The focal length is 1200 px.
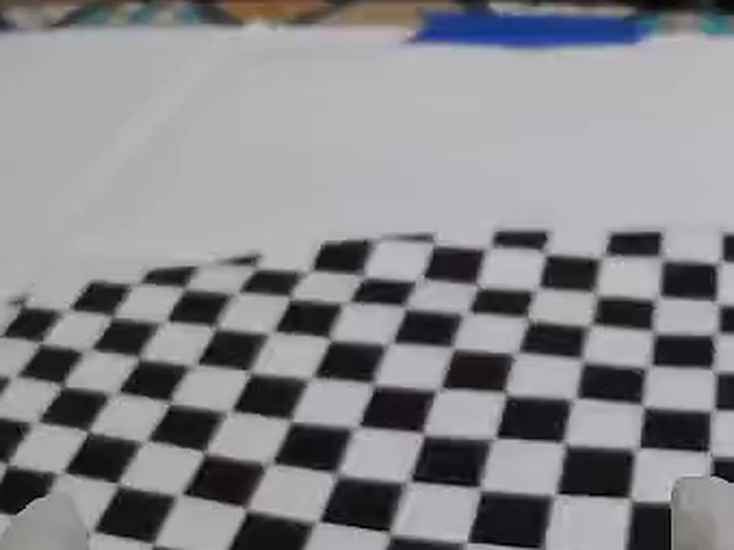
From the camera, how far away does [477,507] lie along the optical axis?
1.009ft

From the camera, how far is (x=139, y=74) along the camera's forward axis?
23.09 inches

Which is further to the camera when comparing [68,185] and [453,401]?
[68,185]

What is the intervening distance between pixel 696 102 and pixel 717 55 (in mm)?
58

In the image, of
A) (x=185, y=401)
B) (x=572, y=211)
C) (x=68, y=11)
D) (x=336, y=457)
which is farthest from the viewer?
(x=68, y=11)

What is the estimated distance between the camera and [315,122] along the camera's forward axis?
516mm

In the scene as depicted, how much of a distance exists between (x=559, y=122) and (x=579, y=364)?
17.1cm

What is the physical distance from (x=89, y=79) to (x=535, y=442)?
360 mm

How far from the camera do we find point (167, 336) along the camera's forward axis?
38.8cm

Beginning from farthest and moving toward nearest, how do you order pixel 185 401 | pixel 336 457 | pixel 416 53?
pixel 416 53 > pixel 185 401 > pixel 336 457

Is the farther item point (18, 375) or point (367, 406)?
point (18, 375)

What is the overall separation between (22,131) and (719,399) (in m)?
0.36

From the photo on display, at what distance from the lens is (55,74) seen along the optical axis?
0.60 m

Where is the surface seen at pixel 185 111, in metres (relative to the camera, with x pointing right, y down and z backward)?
(-0.086, -0.075, -0.540)

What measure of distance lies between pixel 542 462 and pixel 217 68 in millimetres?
329

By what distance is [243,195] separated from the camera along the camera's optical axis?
18.30 inches

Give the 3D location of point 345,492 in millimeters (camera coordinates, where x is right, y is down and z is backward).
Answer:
(-7, 58, -318)

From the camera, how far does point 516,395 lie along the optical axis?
344 mm

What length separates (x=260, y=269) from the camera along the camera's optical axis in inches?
16.42

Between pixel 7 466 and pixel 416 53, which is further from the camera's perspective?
pixel 416 53

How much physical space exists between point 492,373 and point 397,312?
0.151 feet

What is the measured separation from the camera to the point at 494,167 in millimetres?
467

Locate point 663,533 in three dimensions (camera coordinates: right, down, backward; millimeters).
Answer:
(74, 66, -290)
